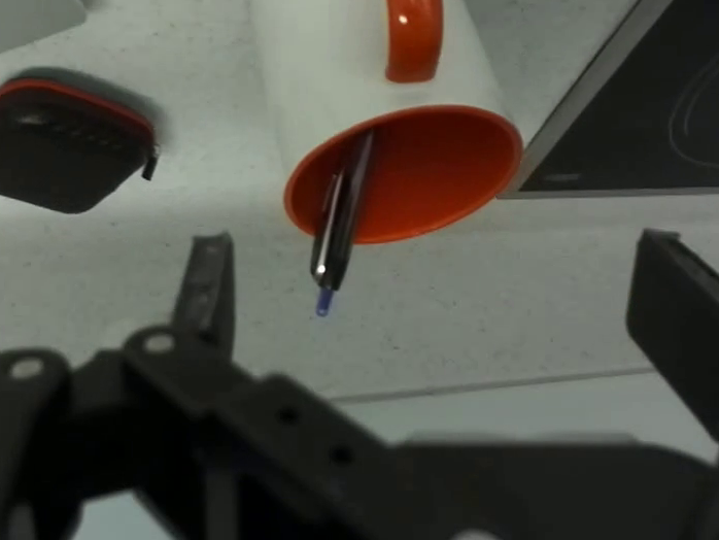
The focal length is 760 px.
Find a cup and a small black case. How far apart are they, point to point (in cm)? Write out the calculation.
Cup: at (329, 44), depth ≈ 24.6 cm
Small black case: at (56, 154), depth ≈ 32.5 cm
Difference across the image ≈ 11.8 cm
Depth difference = 32.5 - 24.6 = 7.9 cm
Straight-line distance = √(difference across the image² + depth difference²) = √(11.8² + 7.9²) = 14.2 cm
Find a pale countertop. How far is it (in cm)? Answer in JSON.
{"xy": [199, 35], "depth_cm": 32.2}
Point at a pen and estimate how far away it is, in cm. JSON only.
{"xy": [345, 210], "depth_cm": 27.2}
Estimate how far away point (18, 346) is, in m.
0.419
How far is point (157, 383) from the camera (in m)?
0.106
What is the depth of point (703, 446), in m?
0.453
